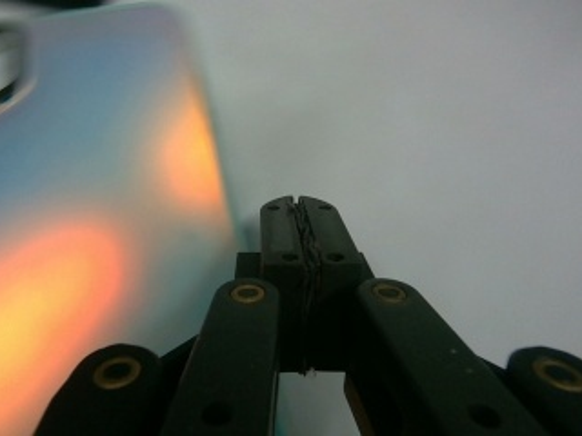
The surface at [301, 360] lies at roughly 0.084 meters from the camera.
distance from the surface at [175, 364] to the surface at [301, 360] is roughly 0.030 meters
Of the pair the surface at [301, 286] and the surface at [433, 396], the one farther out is the surface at [301, 286].
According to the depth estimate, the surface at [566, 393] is 0.057 meters from the camera.
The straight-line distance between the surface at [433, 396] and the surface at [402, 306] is 0.021 meters.
